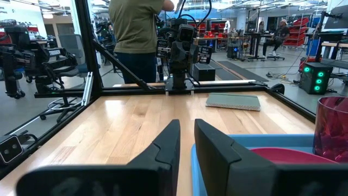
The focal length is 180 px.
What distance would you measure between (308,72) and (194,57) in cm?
367.2

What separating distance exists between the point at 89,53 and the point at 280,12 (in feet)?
19.77

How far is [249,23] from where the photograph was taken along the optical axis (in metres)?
5.23

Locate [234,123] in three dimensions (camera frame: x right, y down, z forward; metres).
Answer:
(0.170, 0.074, 0.488)

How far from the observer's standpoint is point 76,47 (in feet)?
10.22

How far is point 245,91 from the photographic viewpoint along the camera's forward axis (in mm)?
759

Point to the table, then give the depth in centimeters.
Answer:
[157, 114], 56.7 centimeters

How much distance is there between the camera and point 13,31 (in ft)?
2.07

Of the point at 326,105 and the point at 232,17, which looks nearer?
the point at 326,105

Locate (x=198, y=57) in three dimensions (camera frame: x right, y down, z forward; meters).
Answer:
(0.086, -0.136, 0.598)

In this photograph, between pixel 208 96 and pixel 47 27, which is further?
pixel 47 27

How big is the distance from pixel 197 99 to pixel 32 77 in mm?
707

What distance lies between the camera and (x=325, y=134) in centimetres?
32.0

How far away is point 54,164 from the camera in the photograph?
35.4 centimetres

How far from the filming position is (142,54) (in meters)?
1.17

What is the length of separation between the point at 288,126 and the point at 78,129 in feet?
1.87

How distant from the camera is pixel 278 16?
5118mm

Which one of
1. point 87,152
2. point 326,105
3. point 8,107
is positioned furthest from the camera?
point 8,107
